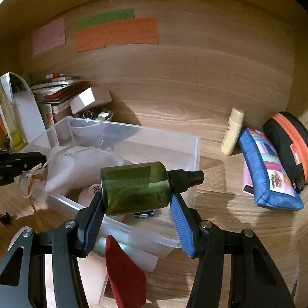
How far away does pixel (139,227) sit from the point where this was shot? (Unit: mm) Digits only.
177

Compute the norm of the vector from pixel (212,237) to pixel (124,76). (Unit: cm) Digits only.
34

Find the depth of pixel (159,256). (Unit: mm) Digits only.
147

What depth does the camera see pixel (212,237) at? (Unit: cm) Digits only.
6

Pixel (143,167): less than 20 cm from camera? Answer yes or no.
yes

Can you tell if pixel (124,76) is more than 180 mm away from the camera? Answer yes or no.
yes

